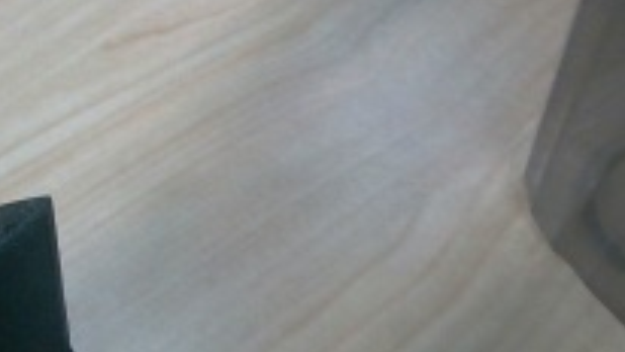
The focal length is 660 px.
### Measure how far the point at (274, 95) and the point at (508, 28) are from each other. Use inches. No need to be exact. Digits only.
3

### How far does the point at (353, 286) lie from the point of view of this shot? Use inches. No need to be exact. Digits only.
6

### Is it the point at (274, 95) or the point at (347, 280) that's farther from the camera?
point at (274, 95)

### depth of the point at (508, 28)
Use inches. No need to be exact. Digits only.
7

